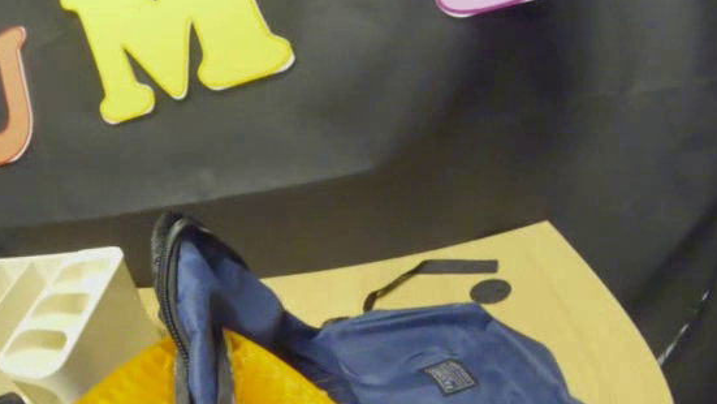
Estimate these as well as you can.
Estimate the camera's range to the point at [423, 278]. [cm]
About 62.5 centimeters from the camera.

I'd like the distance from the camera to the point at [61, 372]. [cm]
The camera is 28.7 centimeters from the point at [61, 372].

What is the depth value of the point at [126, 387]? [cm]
Somewhere near 9.1 centimeters.

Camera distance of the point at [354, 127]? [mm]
Its depth is about 571 millimeters.

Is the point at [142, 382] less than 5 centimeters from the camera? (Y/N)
N

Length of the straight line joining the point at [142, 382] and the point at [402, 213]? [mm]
Around 553 millimeters.

